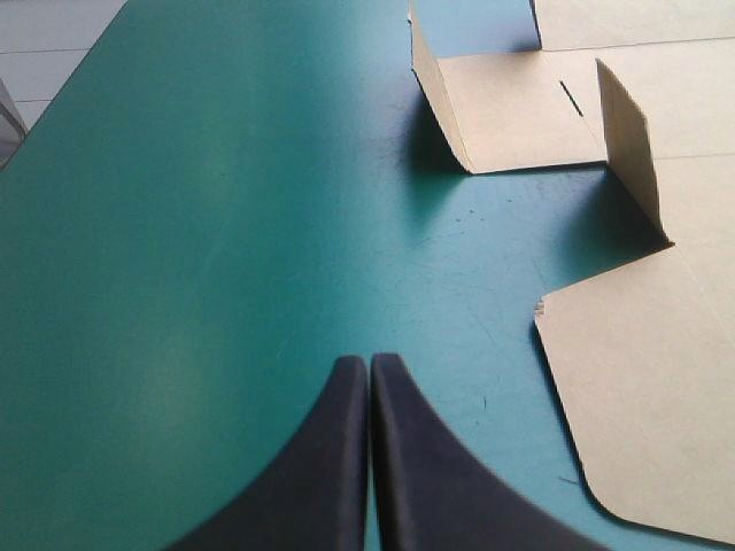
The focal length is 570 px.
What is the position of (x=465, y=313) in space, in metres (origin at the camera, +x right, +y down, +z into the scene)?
(0.060, 0.039, 0.334)

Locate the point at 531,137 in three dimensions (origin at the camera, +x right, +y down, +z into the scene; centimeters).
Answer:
(13.5, -8.9, 45.9)

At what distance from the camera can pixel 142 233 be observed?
0.399 meters

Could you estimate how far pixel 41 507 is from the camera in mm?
267

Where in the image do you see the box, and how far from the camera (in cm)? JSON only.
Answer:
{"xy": [655, 389], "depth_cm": 29.3}

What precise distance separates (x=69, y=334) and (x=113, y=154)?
0.186 meters

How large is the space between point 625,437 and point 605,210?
169 millimetres

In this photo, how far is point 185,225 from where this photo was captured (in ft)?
1.320

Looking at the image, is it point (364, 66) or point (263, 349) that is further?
point (364, 66)

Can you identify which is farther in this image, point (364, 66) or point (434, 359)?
point (364, 66)

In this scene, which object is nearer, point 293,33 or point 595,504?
point 595,504

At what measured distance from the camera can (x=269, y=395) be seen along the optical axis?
0.302 meters

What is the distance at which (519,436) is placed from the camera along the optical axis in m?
0.279

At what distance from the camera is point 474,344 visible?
31.8 centimetres

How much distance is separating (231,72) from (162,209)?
20.4 centimetres

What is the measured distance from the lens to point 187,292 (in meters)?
0.357

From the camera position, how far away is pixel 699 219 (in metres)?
0.379

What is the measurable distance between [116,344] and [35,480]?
8.0cm
